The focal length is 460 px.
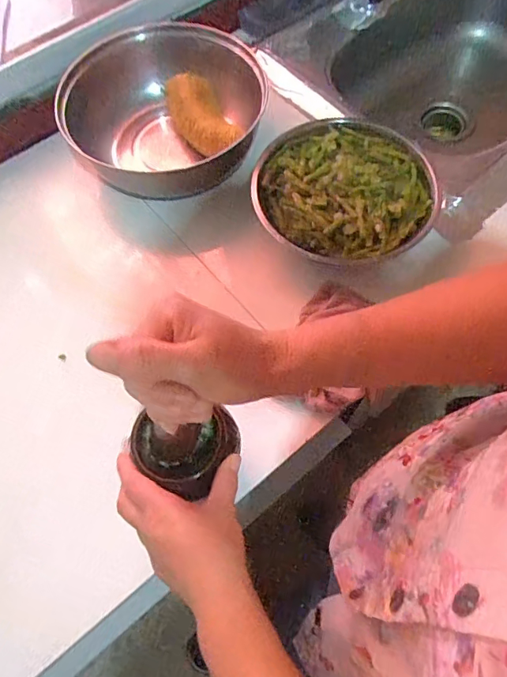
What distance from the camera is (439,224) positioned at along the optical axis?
0.582 meters

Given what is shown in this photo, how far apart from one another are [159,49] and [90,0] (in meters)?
0.248

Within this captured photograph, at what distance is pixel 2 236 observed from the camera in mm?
646

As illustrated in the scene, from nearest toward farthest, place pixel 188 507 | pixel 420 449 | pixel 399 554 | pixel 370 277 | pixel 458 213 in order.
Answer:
pixel 399 554 < pixel 188 507 < pixel 420 449 < pixel 370 277 < pixel 458 213

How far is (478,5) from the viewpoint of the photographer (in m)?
0.869

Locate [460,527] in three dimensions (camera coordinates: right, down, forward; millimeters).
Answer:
(92, 84, 207)

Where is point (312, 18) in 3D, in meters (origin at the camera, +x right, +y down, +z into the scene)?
(0.096, -0.521, 0.756)

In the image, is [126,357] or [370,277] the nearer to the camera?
[126,357]

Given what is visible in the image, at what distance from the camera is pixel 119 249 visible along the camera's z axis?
0.627m

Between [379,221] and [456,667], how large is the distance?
0.460 meters

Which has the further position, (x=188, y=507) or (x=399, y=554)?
(x=188, y=507)

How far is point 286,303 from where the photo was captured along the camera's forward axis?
1.858 feet

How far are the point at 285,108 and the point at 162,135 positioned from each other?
188 millimetres

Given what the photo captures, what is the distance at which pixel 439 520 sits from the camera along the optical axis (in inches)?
9.51

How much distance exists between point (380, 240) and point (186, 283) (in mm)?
243

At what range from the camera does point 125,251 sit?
0.624 metres

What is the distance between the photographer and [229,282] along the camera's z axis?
57.1 centimetres

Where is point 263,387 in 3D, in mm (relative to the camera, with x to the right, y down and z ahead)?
(6, 28, 263)

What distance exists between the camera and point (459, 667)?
0.544 ft

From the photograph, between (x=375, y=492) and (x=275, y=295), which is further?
(x=275, y=295)

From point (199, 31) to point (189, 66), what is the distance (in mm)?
45

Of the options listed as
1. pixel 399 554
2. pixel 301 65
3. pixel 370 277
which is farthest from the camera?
pixel 301 65

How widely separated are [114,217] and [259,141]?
0.239m
